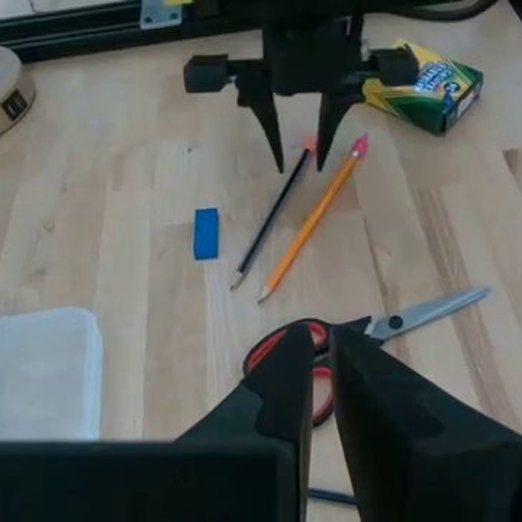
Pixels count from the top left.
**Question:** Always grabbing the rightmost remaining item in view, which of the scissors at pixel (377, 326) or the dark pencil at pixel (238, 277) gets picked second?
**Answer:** the dark pencil

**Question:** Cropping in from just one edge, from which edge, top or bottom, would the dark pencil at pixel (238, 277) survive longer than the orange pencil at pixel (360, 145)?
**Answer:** top

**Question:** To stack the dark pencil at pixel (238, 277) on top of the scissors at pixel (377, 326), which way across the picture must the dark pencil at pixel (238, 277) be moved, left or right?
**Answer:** right

